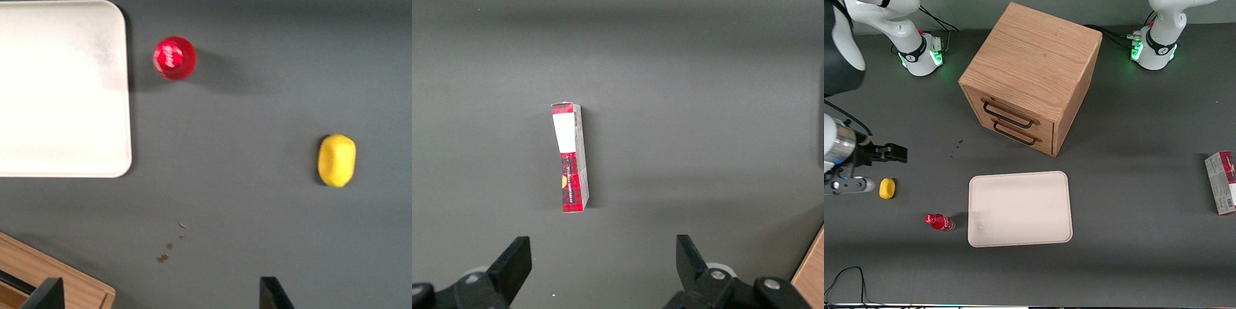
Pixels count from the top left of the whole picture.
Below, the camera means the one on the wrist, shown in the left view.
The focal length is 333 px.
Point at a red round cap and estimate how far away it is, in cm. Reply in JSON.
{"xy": [173, 58], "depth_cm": 38.6}
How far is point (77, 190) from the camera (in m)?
0.554
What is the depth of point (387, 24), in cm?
46.7
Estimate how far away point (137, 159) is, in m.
0.535
